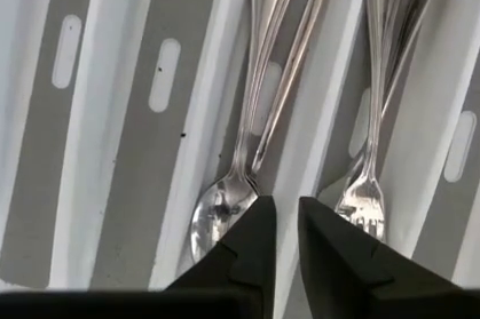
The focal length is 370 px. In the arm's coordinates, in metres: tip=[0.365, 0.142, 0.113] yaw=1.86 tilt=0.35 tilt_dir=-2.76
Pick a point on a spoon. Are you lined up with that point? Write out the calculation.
Spoon: at (227, 199)
Spot straight below the gripper: (274, 184)
Error right in the picture ≈ -0.026 m
Error up in the picture ≈ -0.007 m
Picture right, in the arm's axes = (cos(yaw), sin(yaw)) = (cos(1.86), sin(1.86)) = (-0.285, 0.958)
Picture up, in the arm's axes = (-sin(yaw), cos(yaw)) = (-0.958, -0.285)
Move = error right × picture right + error up × picture up = -0.026 × (-0.285, 0.958) + (-0.007) × (-0.958, -0.285) = (0.014, -0.023) m
New position = tip + move = (0.365, 0.142) + (0.014, -0.023) = (0.379, 0.119) m
Distance to move = √(0.014² + (-0.023)²) = 0.027 m
Lined up (within 0.02 m)? 0.027 ≥ 0.02, so no
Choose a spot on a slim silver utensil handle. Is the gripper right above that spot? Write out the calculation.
Slim silver utensil handle: at (293, 64)
Spot straight below the gripper: (274, 184)
Error right in the picture ≈ 0.011 m
Error up in the picture ≈ 0.068 m
Picture right, in the arm's axes = (cos(yaw), sin(yaw)) = (cos(1.86), sin(1.86)) = (-0.285, 0.958)
Picture up, in the arm's axes = (-sin(yaw), cos(yaw)) = (-0.958, -0.285)
Move = error right × picture right + error up × picture up = 0.011 × (-0.285, 0.958) + 0.068 × (-0.958, -0.285) = (-0.068, -0.009) m
New position = tip + move = (0.365, 0.142) + (-0.068, -0.009) = (0.297, 0.133) m
Distance to move = √((-0.068)² + (-0.009)²) = 0.069 m
Lined up (within 0.02 m)? 0.069 ≥ 0.02, so no
